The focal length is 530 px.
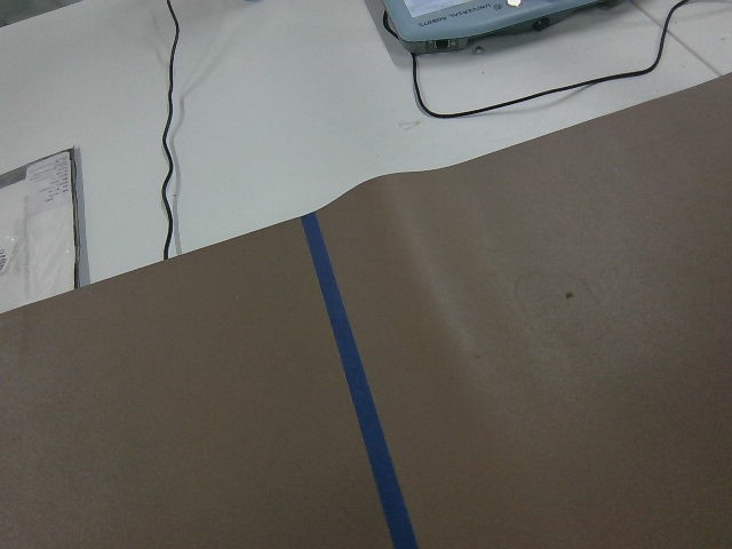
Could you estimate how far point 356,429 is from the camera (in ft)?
0.858

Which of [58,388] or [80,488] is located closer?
[80,488]

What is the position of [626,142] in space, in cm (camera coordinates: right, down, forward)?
(16.4, -8.6, 33.6)

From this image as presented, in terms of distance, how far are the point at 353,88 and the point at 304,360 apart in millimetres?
393

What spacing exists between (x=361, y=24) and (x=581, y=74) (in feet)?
0.892

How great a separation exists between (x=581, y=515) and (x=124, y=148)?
1.883ft

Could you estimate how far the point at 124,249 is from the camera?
1.668 feet

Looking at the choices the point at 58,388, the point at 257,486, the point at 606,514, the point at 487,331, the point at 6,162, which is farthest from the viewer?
the point at 6,162

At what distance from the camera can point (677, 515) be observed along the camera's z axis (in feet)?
0.714

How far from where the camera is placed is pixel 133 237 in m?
0.515

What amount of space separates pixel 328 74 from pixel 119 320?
0.398 metres

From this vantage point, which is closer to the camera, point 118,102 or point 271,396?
point 271,396

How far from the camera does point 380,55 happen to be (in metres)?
0.612

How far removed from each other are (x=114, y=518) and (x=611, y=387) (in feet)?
0.810

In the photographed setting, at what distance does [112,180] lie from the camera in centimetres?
56.8

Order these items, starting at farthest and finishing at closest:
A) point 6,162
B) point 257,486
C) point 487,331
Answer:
point 6,162 > point 487,331 > point 257,486

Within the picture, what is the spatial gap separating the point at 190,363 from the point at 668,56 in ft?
1.773

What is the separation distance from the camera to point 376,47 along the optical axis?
622 millimetres

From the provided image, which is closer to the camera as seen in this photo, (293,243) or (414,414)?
(414,414)

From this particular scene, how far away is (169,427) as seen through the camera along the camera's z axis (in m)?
0.280

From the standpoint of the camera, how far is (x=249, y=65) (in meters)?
0.645

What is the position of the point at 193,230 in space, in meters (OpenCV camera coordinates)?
(-0.164, -0.045, 0.507)

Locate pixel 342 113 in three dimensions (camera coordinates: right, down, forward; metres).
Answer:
(-0.026, -0.174, 0.566)
